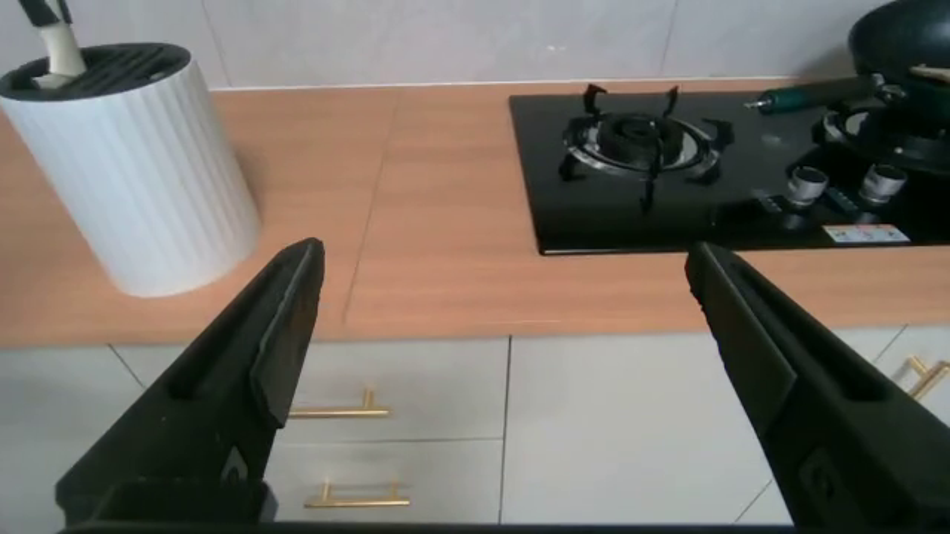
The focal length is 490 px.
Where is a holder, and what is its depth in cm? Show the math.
Position in the image: (132, 163)
Edges: (83, 54), (198, 285)
Apparent size = sqrt((198 - 83)**2 + (285 - 54)**2) = 258 px
Actual size ~ 23.1 cm
Depth = focal length * actual size / apparent size = 490 * 23.1 / 258 = 43.9 cm
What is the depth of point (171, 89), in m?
0.408
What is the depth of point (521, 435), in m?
0.662
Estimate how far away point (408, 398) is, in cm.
57.1
